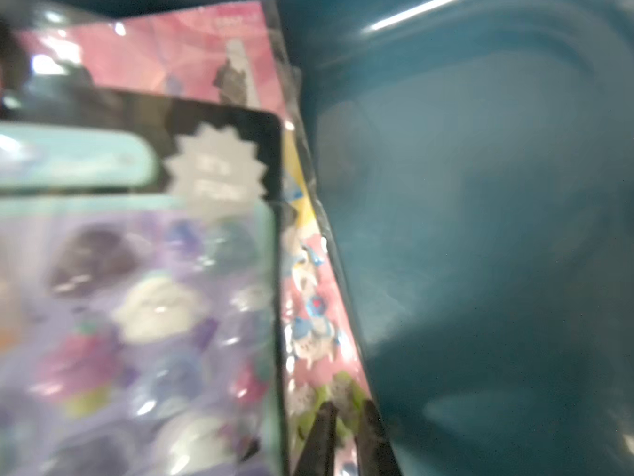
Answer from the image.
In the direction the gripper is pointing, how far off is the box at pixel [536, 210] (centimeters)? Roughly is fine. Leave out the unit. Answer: 1
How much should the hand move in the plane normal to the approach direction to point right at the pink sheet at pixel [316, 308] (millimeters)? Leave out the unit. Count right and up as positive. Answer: (-10, 26)
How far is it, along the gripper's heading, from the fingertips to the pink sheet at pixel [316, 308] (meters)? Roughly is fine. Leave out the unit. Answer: 0.02
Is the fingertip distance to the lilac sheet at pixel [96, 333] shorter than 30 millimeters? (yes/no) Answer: no
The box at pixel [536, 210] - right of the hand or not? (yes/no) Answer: yes
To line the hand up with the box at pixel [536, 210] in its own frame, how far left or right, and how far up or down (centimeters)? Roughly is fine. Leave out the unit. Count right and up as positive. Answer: (5, 6)
